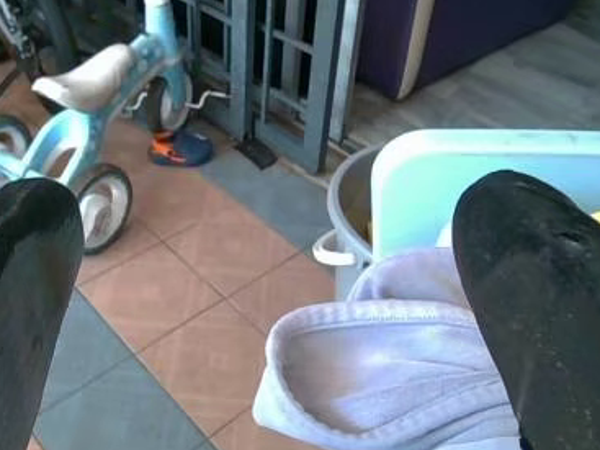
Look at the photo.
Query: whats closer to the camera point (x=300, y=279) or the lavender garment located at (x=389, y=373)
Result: the lavender garment located at (x=389, y=373)
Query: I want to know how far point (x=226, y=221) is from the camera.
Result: roughly 120.7cm
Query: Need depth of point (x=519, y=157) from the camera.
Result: roughly 40.2cm
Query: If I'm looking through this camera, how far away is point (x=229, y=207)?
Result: roughly 123.7cm
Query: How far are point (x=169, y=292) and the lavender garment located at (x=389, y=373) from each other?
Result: roughly 85.7cm
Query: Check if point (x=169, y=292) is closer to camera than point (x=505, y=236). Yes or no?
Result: no
